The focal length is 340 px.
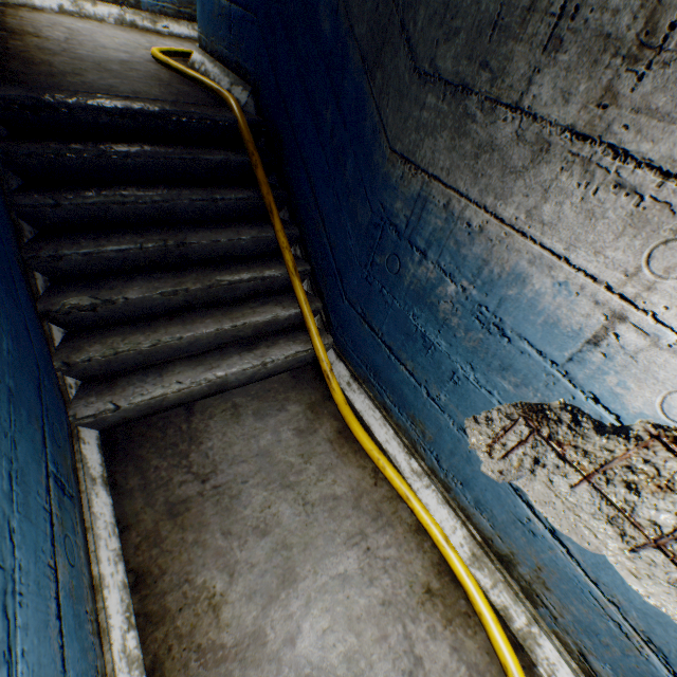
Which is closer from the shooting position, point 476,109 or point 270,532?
point 476,109

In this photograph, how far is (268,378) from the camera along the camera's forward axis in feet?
8.27

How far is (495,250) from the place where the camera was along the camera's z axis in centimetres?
140

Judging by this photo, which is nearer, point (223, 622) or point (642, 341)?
point (642, 341)

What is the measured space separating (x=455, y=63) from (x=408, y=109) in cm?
27

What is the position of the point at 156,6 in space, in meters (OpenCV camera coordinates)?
(-2.40, -4.36, 4.45)

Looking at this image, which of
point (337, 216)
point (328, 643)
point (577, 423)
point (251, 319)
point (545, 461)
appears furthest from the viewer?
point (251, 319)

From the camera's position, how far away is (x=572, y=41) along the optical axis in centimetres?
103

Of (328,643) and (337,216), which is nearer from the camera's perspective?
(328,643)

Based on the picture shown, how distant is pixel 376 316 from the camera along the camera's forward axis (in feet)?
7.11

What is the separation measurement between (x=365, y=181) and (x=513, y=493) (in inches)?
71.3

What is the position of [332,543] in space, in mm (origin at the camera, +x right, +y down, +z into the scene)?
(-32, 1120, 1852)

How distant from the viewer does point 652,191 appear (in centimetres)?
97

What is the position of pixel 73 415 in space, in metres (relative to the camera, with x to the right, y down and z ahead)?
(-1.43, 0.41, 1.83)

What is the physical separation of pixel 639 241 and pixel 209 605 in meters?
2.20

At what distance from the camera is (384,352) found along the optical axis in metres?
2.19

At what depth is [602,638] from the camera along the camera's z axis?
4.70 feet

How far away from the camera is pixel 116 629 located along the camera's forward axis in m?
1.36

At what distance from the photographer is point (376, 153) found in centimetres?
182

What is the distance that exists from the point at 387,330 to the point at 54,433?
1722 millimetres

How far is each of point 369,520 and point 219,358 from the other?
1.40 meters

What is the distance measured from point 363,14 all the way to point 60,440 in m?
2.47

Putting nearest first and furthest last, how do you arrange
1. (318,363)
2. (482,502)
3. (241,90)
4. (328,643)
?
(328,643) < (482,502) < (318,363) < (241,90)
